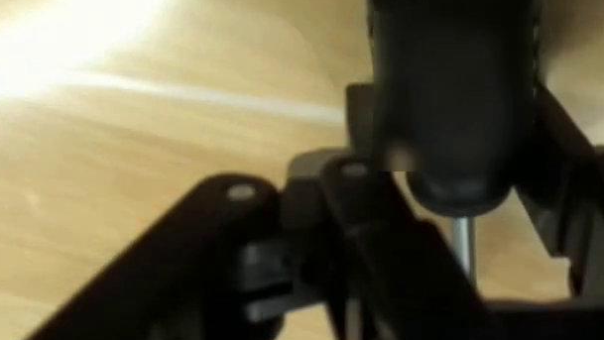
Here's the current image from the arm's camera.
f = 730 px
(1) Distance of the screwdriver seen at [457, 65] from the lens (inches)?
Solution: Close to 5.1 in.
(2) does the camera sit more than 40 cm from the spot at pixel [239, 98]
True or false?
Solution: False
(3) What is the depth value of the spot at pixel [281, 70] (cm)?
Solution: 17.2 cm, roughly.
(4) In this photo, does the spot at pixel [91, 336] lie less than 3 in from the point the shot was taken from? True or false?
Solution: False
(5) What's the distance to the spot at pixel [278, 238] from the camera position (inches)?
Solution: Close to 4.7 in.
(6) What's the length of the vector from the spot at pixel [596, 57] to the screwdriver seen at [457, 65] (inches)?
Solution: Around 1.9 in, point to point.
